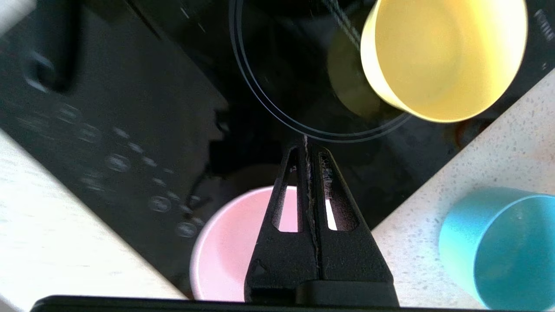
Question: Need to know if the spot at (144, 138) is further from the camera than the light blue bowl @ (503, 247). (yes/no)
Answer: No.

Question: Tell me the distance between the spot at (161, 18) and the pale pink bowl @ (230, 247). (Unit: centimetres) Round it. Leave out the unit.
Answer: 19

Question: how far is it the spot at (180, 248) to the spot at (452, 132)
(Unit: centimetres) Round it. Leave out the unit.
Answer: 27

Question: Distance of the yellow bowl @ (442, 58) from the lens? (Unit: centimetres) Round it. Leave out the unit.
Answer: 23

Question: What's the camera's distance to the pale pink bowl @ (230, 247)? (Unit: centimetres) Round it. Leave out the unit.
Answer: 25

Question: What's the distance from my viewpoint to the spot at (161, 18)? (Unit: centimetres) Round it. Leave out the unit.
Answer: 21

